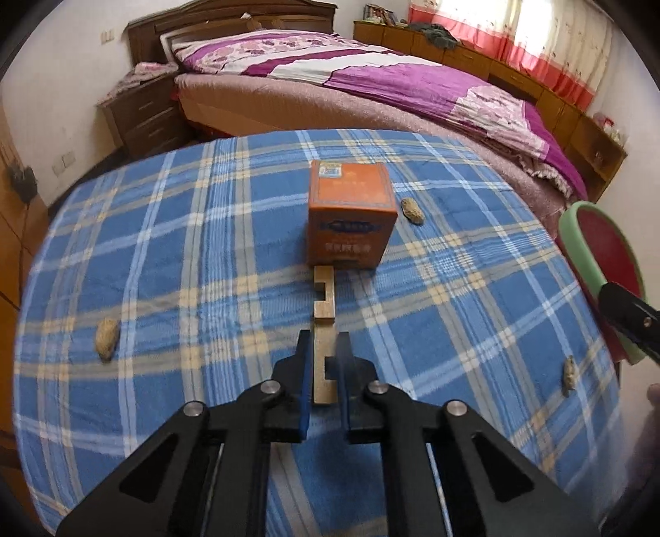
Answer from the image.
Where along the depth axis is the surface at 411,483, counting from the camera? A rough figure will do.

4 cm

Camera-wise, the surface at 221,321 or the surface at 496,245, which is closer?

the surface at 221,321

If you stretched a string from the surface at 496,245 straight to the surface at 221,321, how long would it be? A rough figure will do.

22 cm

